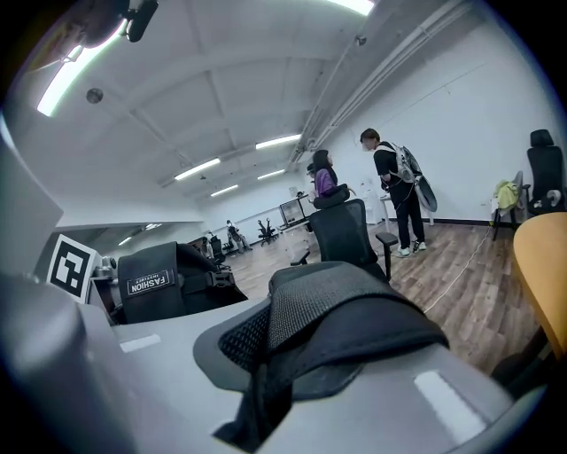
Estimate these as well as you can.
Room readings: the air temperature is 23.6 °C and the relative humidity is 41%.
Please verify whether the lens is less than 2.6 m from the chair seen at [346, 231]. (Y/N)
Y
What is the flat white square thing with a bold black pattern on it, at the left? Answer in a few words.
A printed square marker
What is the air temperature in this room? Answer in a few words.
23.6 °C
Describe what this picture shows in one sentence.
A wide fisheye view of a white-walled office with a wood-look floor, where black bags sit on a light surface up close and people are near office chairs in the background.
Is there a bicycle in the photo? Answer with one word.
No
